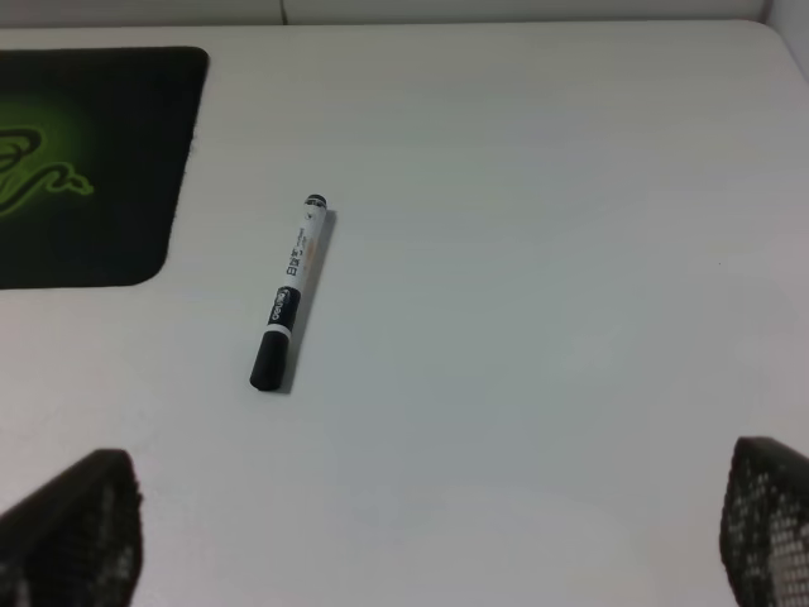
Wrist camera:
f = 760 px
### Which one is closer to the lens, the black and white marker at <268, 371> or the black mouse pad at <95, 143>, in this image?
the black and white marker

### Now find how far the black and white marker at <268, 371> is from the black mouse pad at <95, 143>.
23.9 cm

